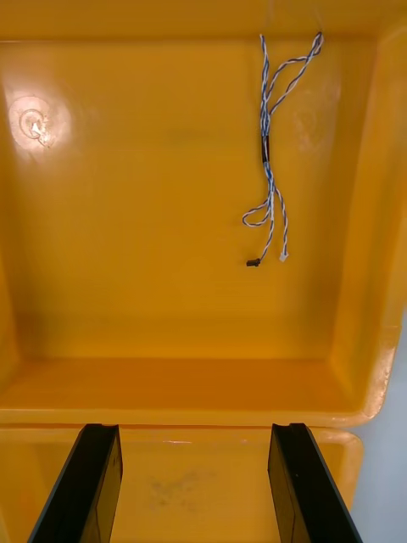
(1) Tell me the distance between the camera and the surface at (x=16, y=383).
Solution: 29.6 cm
(2) The surface at (x=201, y=405) or the surface at (x=353, y=27): which one is farther away from the camera?
Solution: the surface at (x=201, y=405)
(3) camera to the surface at (x=149, y=419) distance pls
Solution: 27.1 cm
(4) does the camera sit more than 71 cm from the surface at (x=186, y=253)
(yes/no)
Solution: no
(5) depth of the surface at (x=345, y=383)
Solution: 28.7 cm
(6) Distance of the surface at (x=311, y=101) from camera < 10 cm? (yes/no)
Solution: no
(7) Tell me how far it is between the surface at (x=345, y=383) and the surface at (x=353, y=27).
Solution: 26.8 cm
